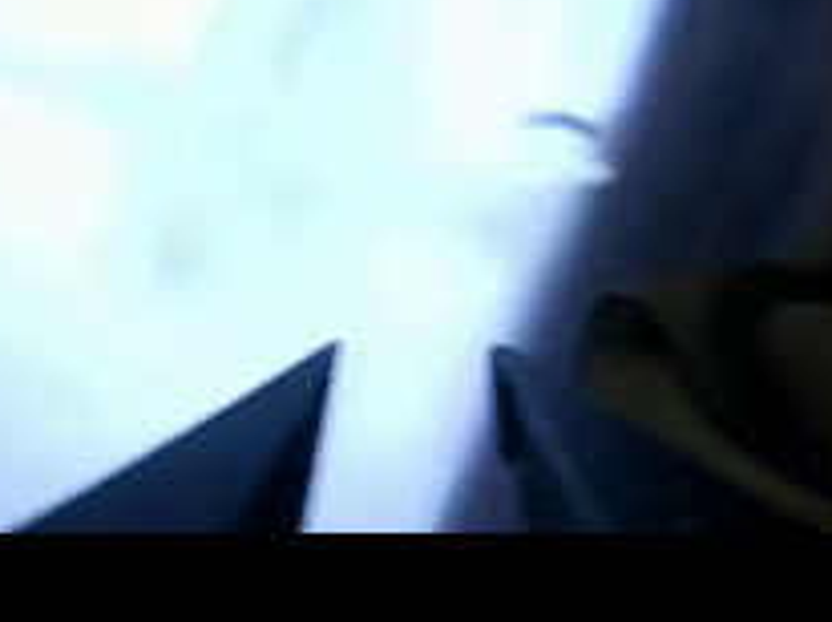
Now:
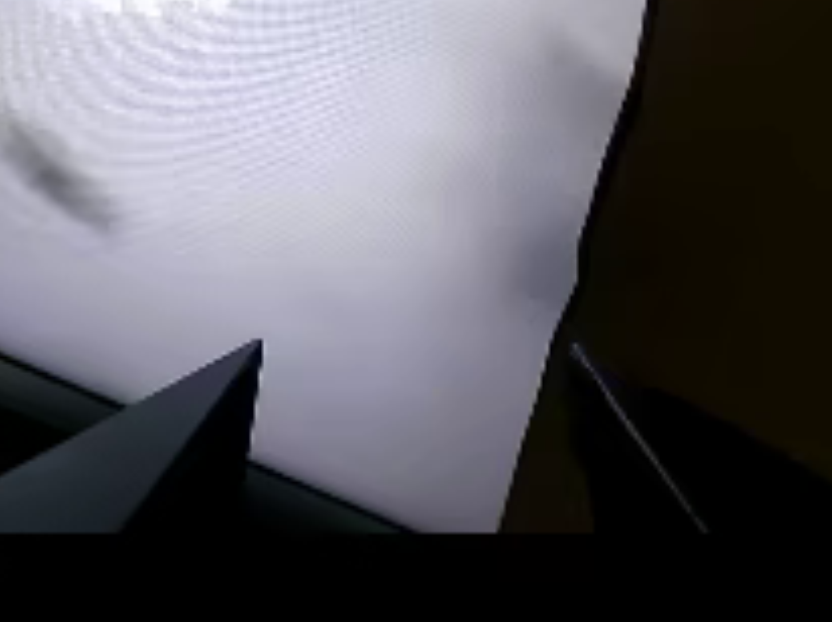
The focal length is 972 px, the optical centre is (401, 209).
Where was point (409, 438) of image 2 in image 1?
out of view
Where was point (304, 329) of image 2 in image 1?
out of view
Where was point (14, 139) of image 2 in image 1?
out of view
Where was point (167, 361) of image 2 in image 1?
out of view
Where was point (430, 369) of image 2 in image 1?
out of view
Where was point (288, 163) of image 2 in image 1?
out of view
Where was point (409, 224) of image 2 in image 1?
out of view
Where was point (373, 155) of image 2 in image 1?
out of view
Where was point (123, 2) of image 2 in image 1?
out of view
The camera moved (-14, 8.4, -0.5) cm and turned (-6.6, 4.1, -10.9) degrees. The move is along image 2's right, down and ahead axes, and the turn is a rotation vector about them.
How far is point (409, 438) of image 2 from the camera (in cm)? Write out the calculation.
In image 1: out of view, so can't triangulate
Depth by eye: about 30.9 cm
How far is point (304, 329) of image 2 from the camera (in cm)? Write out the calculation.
In image 1: out of view, so can't triangulate
Depth by eye: about 28.3 cm
